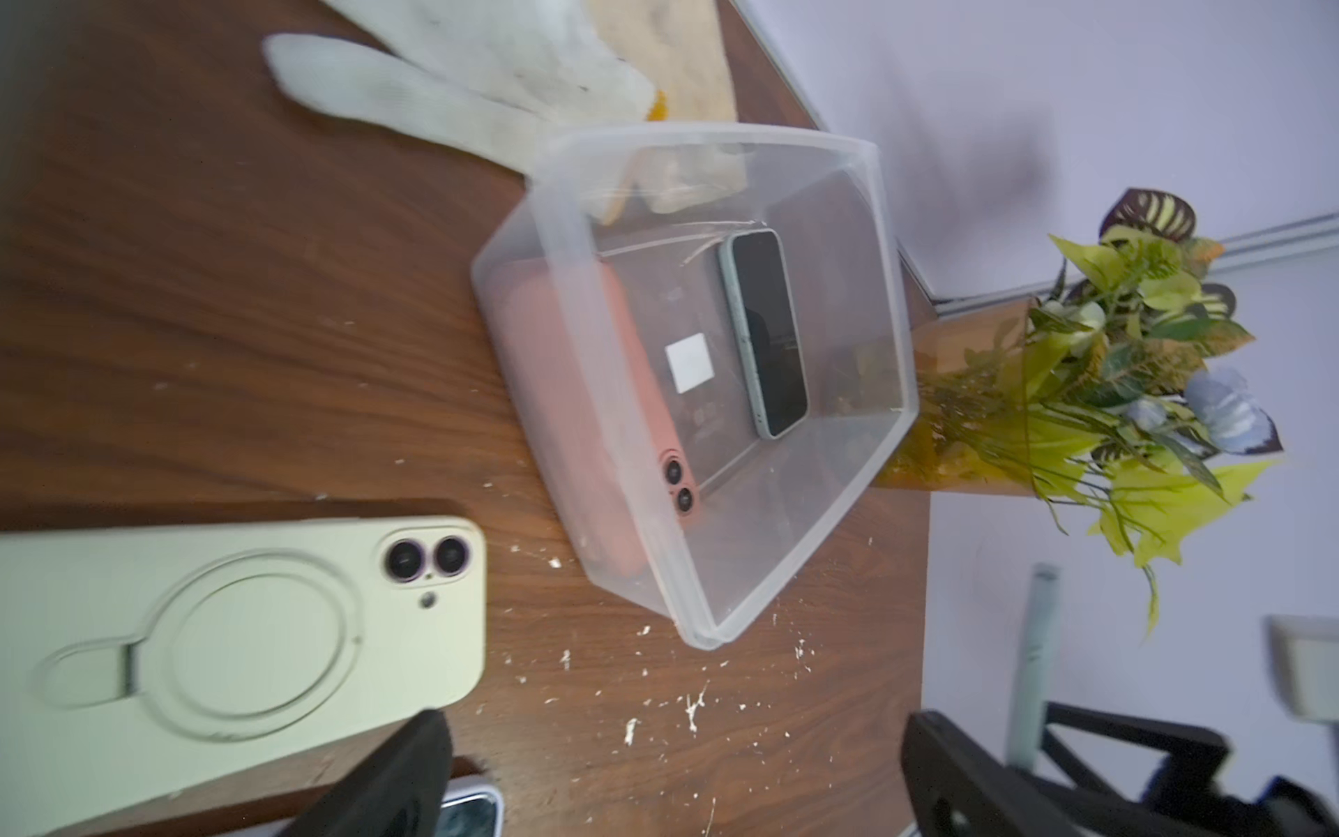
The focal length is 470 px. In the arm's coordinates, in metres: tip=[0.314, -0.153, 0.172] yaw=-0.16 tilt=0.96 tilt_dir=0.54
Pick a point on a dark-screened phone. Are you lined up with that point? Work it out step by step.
Dark-screened phone: pixel (768, 333)
Going straight down, the gripper lands at: (414, 605)
Offset right in the image ~ 0.255 m
Offset up in the image ~ 0.162 m
Image right, in the arm's axes = (cos(yaw), sin(yaw)) = (cos(-0.16), sin(-0.16)) = (0.987, -0.159)
Image up, in the arm's axes = (-sin(yaw), cos(yaw)) = (0.159, 0.987)
Move = offset right * image right + offset up * image up = 0.255 * (0.987, -0.159) + 0.162 * (0.159, 0.987) = (0.277, 0.119) m
New position = tip + move = (0.314, -0.153) + (0.277, 0.119) = (0.591, -0.034) m
Distance to move = sqrt(0.277**2 + 0.119**2) = 0.301 m
Lined up (within 0.02 m)? 0.301 >= 0.02, so no
